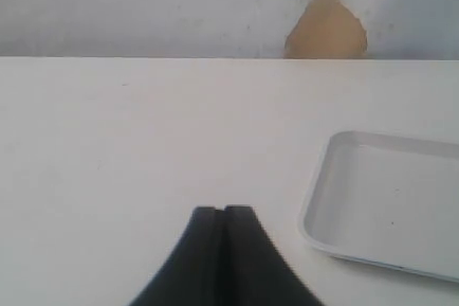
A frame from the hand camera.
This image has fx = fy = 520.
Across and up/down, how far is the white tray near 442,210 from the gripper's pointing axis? Move the gripper 182 millimetres right and 161 millimetres down.
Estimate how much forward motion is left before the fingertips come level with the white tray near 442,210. Something like 261 millimetres.
